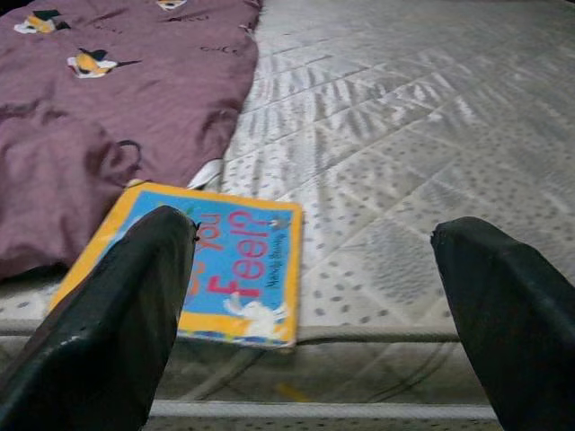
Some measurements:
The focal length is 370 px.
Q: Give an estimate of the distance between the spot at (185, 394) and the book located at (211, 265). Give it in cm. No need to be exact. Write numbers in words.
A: eleven centimetres
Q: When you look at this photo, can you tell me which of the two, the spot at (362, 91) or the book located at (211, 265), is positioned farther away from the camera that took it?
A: the spot at (362, 91)
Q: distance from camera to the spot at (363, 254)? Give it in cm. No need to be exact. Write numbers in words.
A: thirty-six centimetres
